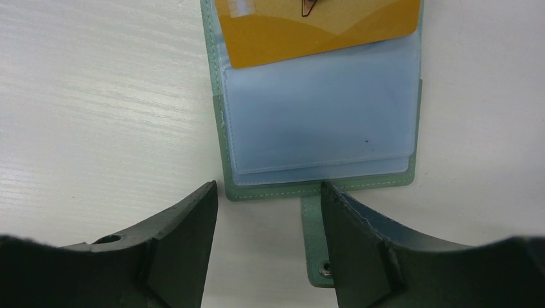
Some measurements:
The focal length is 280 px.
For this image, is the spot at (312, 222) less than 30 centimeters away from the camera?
Yep.

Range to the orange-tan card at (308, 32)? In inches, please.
Roughly 4.7 inches.

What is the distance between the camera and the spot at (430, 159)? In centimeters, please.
Estimated at 15.4 centimeters.

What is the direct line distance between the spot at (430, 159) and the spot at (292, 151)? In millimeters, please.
That's roughly 80 millimeters.

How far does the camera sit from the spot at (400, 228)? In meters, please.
Approximately 0.085 meters.

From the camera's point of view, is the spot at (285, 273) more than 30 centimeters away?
Nope.

